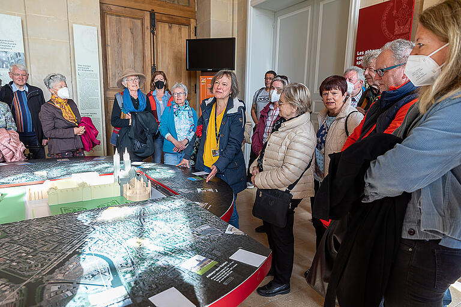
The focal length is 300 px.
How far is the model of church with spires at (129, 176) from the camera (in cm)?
162.5
